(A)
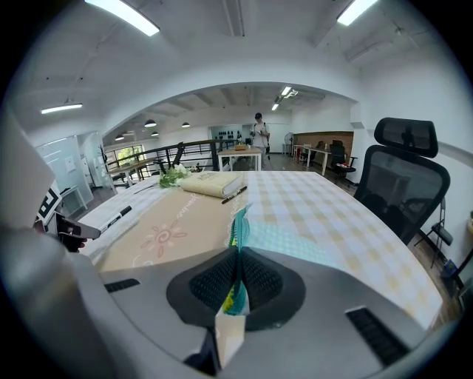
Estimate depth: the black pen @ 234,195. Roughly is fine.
40 cm
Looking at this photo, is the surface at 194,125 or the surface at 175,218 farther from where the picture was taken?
The surface at 194,125
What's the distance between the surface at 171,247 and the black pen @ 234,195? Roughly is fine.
26 cm
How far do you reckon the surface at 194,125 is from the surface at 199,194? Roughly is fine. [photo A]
597 cm
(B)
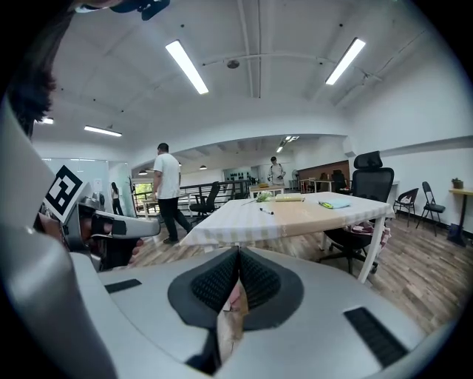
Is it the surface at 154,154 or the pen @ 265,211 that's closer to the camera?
The pen @ 265,211
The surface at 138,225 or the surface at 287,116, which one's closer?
The surface at 138,225
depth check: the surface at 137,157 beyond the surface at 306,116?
Yes
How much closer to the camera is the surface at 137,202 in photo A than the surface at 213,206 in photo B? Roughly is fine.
256 cm
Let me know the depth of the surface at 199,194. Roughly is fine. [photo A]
42 cm
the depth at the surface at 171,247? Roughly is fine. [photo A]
20 cm
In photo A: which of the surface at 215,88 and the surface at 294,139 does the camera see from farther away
The surface at 294,139
